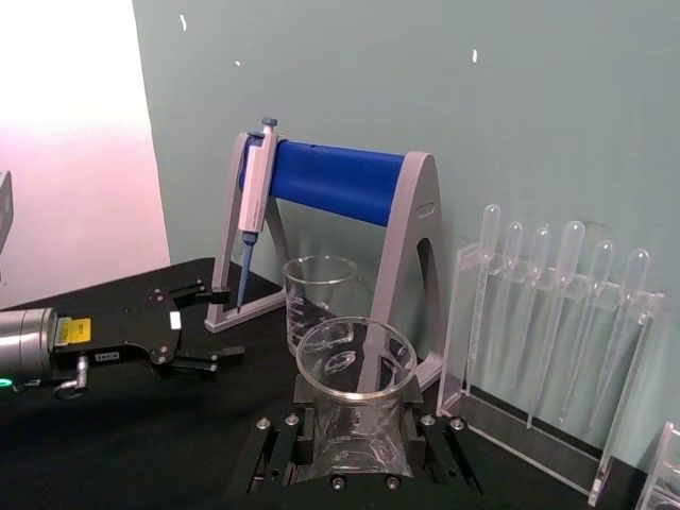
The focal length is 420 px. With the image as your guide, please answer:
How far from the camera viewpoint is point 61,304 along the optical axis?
0.66m

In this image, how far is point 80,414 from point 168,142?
2.128 feet

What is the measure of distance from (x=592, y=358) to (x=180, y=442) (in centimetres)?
39.7

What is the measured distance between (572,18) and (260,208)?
0.35 meters

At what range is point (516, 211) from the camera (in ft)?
1.33

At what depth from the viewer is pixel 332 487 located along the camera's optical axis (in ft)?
0.33

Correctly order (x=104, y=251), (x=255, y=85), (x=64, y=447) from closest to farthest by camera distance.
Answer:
1. (x=64, y=447)
2. (x=255, y=85)
3. (x=104, y=251)

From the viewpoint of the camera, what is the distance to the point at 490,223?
0.36 metres

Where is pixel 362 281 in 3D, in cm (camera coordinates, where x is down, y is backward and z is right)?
(3.6, -58.9, 3.6)

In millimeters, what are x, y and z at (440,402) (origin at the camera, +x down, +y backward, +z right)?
(155, -438, 108)

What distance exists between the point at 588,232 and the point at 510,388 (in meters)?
0.19

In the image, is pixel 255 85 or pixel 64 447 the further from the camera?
pixel 255 85

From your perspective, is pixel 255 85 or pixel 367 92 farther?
pixel 255 85

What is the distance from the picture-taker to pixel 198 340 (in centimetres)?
56.8

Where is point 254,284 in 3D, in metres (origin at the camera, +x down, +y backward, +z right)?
(0.052, -0.743, -0.147)

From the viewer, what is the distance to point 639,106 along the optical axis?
0.32 metres

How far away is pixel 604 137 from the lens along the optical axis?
1.109ft

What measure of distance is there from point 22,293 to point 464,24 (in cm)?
98.8

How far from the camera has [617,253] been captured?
0.32 meters

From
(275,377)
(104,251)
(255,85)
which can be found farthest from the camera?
(104,251)

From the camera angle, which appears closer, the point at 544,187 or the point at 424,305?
the point at 544,187

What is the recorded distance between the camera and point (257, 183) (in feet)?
1.63

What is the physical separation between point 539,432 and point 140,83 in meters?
0.98
